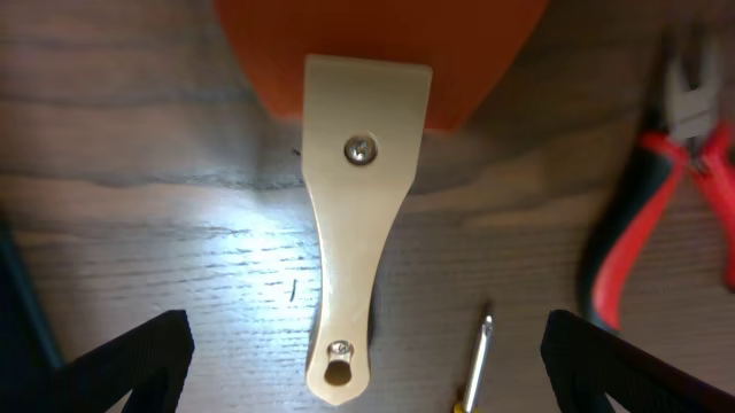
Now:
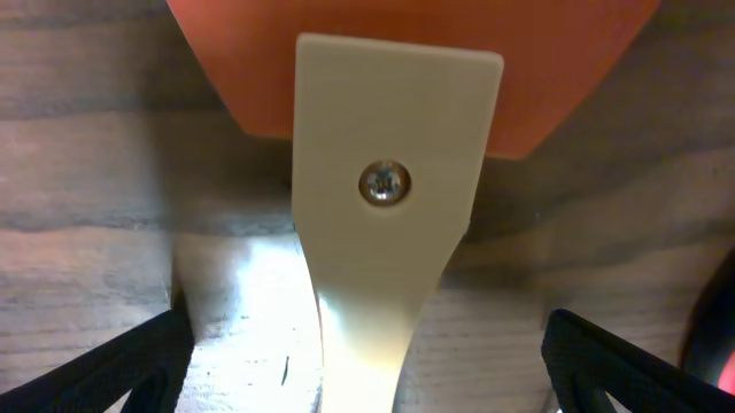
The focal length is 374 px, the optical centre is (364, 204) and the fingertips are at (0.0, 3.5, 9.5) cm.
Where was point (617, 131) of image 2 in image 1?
[519, 116]
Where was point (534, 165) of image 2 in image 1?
[462, 141]
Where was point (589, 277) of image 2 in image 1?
[508, 219]
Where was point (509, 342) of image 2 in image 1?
[453, 268]
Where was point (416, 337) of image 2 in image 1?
[386, 261]
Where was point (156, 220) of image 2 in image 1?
[204, 178]
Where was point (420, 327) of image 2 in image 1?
[389, 255]
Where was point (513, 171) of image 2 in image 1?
[448, 145]
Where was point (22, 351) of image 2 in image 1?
[104, 276]
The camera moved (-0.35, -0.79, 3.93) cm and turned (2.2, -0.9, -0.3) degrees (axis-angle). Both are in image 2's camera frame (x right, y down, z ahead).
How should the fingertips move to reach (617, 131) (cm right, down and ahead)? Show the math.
Match in image 1: (519, 116)
Lens distortion: small
Corrected for the turn = (519, 116) rotated by (-2.2, 0.9, 0.3) degrees = (525, 131)
Parallax in x = 525 − 617 = -92 px
Pixels from centre = 525 − 364 = 161 px
Depth = (focal length × move right − pixels from centre × move ahead) ÷ parallax = (374 × (-0.35) − 161 × 3.93) ÷ (-92) = (-130.9 − 632.73) ÷ (-92) = -763.63 ÷ (-92) = 8.3 cm
Right of the camera = (x − centre x) × depth ÷ focal length = (617 − 364) × 8.3 ÷ 374 = 5.6 cm
Down from the camera = (y − centre y) × depth ÷ focal length = (131 − 204) × 8.3 ÷ 374 = -1.6 cm
Offset = (right, down, depth) − fingertips = (5.6, -1.6, 8.3) − (0.0, 3.5, 9.5) = (5.6, -5.1, -1.2) cm
Would closing now pinch that exact spot? no
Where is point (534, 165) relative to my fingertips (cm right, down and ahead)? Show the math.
Match in image 1: (462, 141)
Lens distortion: small
Corrected for the turn = (462, 141) rotated by (-2.2, 0.9, 0.3) degrees = (468, 156)
Parallax in x = 468 − 534 = -66 px
Pixels from centre = 468 − 364 = 104 px
Depth = (focal length × move right − pixels from centre × move ahead) ÷ parallax = (374 × (-0.35) − 104 × 3.93) ÷ (-66) = (-130.9 − 408.72) ÷ (-66) = -539.62 ÷ (-66) = 8.2 cm
Right of the camera = (x − centre x) × depth ÷ focal length = (534 − 364) × 8.2 ÷ 374 = 3.7 cm
Down from the camera = (y − centre y) × depth ÷ focal length = (165 − 204) × 8.2 ÷ 374 = -0.9 cm
Offset = (right, down, depth) − fingertips = (3.7, -0.9, 8.2) − (0.0, 3.5, 9.5) = (3.7, -4.4, -1.3) cm
Would closing now pinch that exact spot? no
